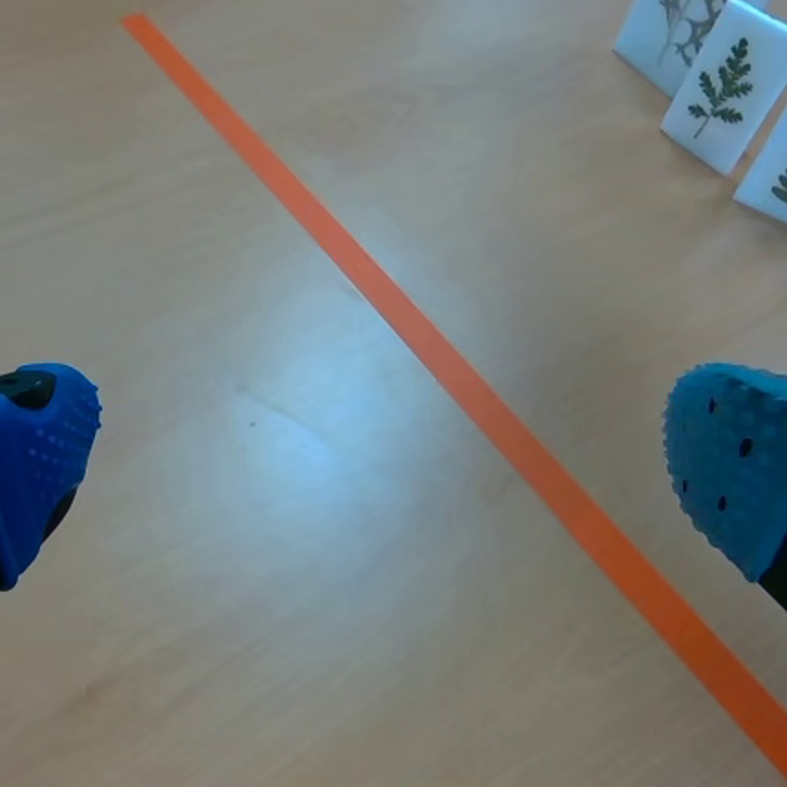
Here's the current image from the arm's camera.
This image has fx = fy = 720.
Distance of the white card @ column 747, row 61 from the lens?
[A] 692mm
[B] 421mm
[B] 421mm
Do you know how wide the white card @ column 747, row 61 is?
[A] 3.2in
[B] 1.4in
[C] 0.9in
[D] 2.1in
[D] 2.1in
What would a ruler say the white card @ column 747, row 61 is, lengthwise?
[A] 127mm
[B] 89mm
[B] 89mm
